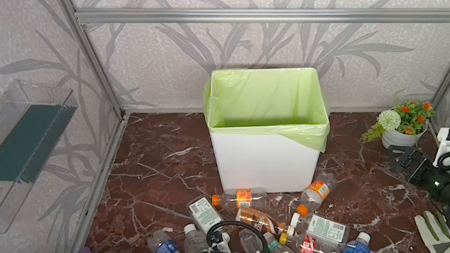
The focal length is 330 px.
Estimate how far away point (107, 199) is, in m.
1.002
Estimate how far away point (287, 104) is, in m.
1.002
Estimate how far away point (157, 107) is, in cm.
127.7
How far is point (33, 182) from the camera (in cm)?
65.5
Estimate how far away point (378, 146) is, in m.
1.149
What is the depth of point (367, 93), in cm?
124.5
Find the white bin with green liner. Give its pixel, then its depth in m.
(269, 128), 0.766 m
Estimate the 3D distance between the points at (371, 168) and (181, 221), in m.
0.627
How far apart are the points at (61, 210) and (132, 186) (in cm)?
19.9
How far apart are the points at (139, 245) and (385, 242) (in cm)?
68.4
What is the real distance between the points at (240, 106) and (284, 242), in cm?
41.4
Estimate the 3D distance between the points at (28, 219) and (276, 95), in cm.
71.7
